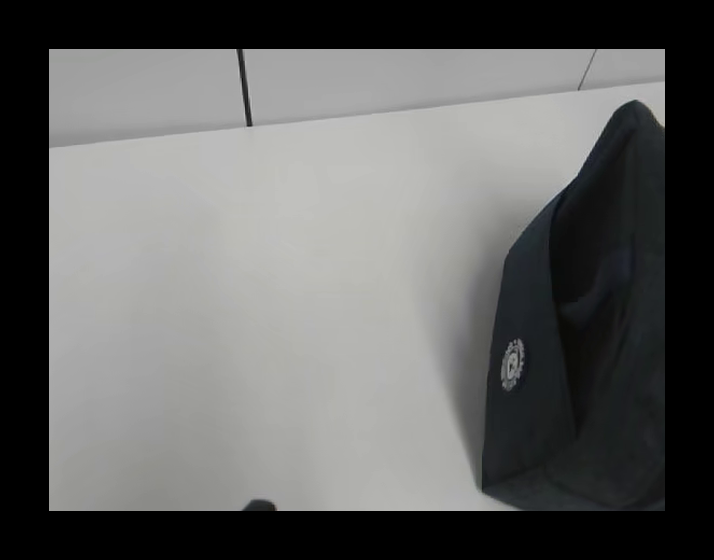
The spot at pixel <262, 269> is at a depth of forty-six centimetres.
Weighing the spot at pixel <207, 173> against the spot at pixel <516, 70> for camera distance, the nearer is the spot at pixel <207, 173>.
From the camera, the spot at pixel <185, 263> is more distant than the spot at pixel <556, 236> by twelve centimetres.
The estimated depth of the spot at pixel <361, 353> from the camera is forty-two centimetres.
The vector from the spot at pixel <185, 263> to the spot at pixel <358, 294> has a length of fifteen centimetres.
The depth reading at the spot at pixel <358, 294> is forty-five centimetres.
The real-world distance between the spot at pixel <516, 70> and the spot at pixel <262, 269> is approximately forty centimetres.
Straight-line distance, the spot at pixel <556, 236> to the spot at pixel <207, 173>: thirty-four centimetres.
